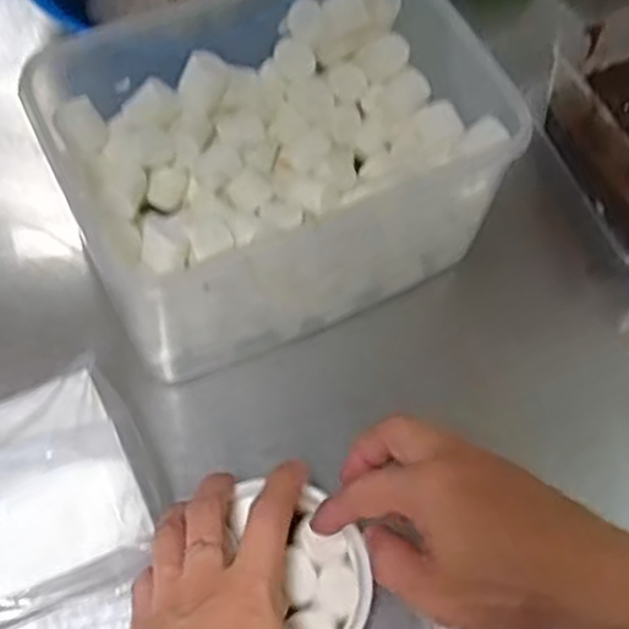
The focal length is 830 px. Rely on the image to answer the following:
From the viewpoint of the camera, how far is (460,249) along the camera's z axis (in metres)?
0.54

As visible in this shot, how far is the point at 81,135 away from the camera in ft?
1.66

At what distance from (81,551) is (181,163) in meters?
0.24

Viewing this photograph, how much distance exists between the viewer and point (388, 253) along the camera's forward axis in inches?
20.08

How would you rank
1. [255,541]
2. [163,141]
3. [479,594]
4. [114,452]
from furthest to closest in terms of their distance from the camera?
[163,141] > [114,452] > [255,541] > [479,594]

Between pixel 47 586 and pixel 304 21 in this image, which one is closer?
pixel 47 586

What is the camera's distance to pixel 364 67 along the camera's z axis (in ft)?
1.80

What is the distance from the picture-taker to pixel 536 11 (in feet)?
2.29

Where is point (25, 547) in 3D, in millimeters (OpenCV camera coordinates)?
(-141, 113, 392)

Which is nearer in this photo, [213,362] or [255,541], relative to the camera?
[255,541]

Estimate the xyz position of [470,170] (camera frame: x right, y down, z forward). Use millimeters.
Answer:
(90, -82, 489)

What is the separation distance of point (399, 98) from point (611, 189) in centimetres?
15.5

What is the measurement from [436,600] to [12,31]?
21.33 inches

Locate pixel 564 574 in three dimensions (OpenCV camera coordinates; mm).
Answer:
(96, 99, 311)

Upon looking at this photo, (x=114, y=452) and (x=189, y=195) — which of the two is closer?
(x=114, y=452)

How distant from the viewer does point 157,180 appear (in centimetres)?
51.8

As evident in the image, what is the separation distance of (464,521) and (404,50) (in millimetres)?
320

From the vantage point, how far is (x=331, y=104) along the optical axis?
21.57 inches

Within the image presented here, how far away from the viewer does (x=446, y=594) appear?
0.33m

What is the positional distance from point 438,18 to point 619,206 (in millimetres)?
176

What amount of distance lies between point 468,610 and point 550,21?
0.52 meters

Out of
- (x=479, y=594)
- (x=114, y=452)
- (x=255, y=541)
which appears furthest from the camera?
(x=114, y=452)

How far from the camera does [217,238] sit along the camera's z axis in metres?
0.50
